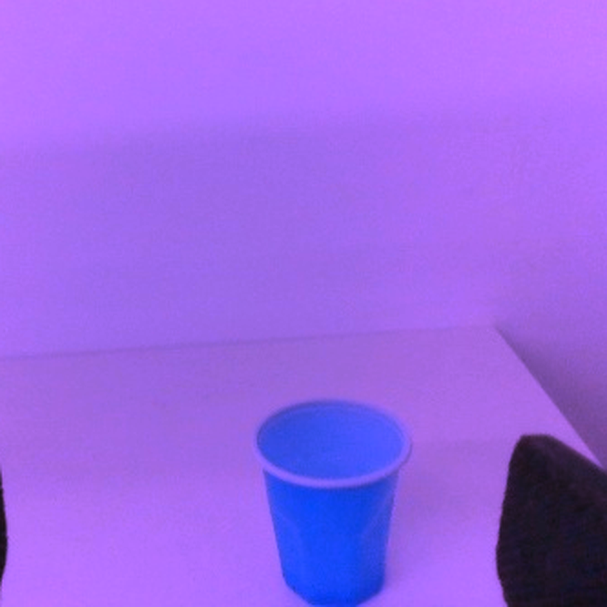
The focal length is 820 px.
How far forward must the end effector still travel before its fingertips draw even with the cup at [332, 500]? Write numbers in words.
nineteen centimetres
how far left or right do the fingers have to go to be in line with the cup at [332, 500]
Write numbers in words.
five centimetres right
